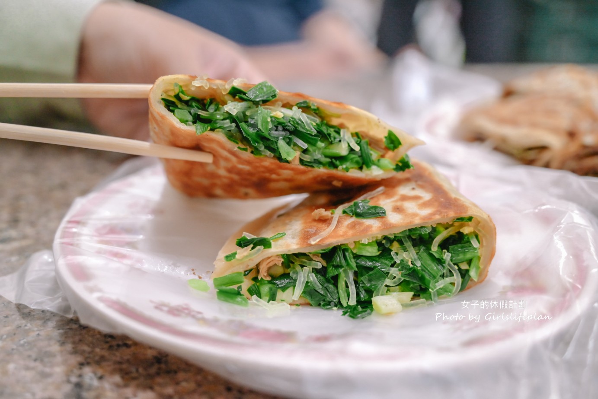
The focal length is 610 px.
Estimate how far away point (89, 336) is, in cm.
20.4
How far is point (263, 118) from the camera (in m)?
0.226
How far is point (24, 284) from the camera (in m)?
0.221
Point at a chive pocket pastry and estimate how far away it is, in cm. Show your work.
Pixel: (363, 248)
Opposite edges: (215, 269), (494, 229)
Size in the image = √((494 − 215)² + (269 − 229)²) = 282 px
Actual size ≈ 10.5 cm
Depth = focal length × actual size ÷ size in the image = 610 × 10.5 ÷ 282 = 22.7 cm
